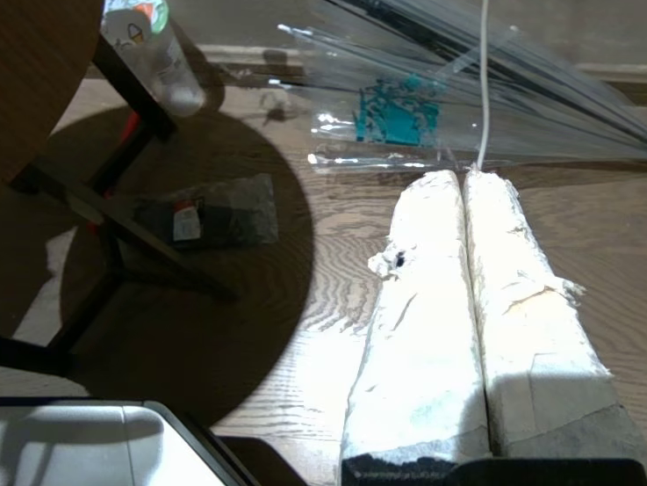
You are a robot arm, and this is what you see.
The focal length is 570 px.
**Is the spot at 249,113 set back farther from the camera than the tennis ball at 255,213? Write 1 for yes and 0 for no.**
There isn't a tennis ball in this view.

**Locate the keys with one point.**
The camera can't see the keys from here.

**Find the wooden floor and give the pixel.**
636,274

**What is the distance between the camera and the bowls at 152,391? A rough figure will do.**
I'd need a view that shows the bowls, and this one doesn't.

